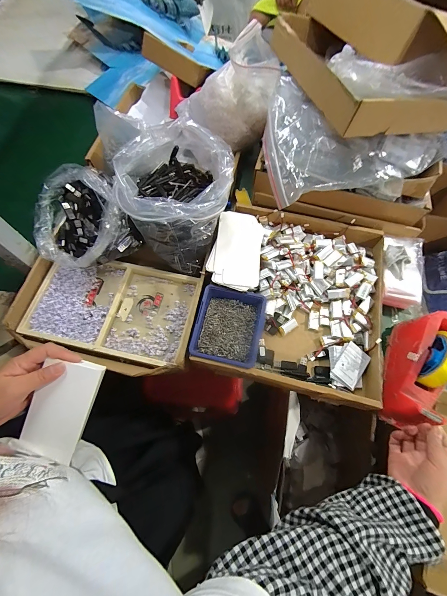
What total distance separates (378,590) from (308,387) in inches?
9.49

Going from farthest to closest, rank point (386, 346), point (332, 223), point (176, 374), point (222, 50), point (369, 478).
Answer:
point (222, 50), point (176, 374), point (332, 223), point (386, 346), point (369, 478)

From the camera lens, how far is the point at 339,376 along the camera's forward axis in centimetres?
48.7

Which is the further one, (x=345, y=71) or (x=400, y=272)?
(x=400, y=272)

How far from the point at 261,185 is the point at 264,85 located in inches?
7.46

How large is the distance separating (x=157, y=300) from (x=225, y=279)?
0.163m

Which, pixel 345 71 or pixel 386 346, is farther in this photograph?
pixel 386 346

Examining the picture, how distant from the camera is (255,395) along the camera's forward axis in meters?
1.208

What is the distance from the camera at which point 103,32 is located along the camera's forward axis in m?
0.907

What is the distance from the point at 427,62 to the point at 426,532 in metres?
0.671

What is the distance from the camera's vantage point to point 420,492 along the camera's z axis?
339mm

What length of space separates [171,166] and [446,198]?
4.448ft

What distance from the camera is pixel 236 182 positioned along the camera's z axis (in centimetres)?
67.5

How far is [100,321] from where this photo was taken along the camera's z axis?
0.535 m

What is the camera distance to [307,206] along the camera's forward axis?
0.599 meters

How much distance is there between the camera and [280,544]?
10.54 inches

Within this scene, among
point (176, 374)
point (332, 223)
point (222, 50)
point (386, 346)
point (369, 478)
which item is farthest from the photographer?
point (222, 50)

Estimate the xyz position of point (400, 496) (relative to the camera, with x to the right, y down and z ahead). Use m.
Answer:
(0.217, 0.245, 0.321)

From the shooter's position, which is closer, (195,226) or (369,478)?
(369,478)

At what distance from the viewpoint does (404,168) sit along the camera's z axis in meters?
0.503

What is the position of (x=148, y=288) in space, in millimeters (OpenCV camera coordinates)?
(-166, -20, 576)

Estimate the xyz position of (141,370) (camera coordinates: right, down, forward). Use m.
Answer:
(-0.153, 0.136, 0.487)

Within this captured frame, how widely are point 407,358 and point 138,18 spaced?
4.134 ft
